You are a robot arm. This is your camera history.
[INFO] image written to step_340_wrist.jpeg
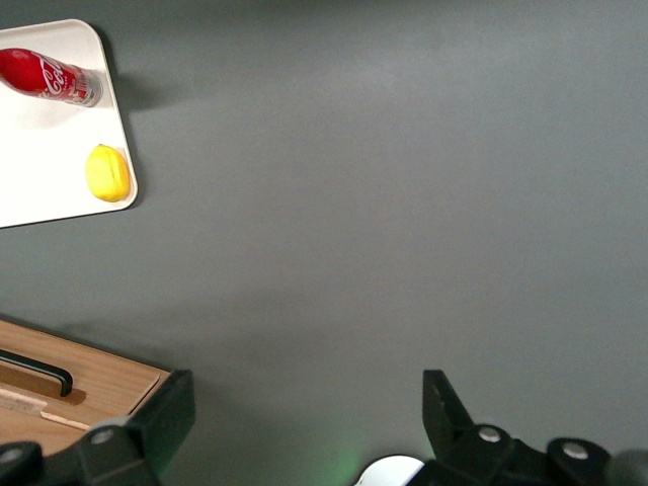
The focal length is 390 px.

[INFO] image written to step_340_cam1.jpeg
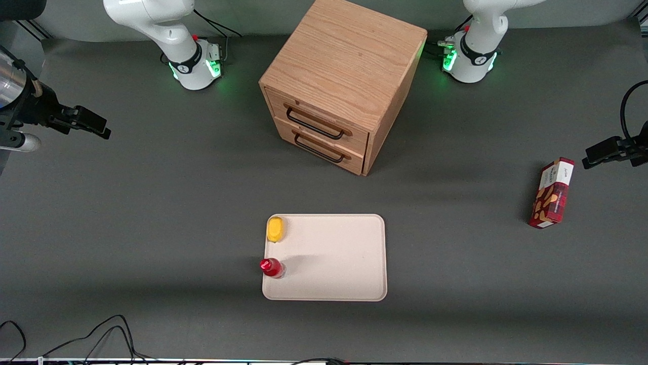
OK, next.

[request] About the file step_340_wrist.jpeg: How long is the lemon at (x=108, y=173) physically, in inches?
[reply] 3.2
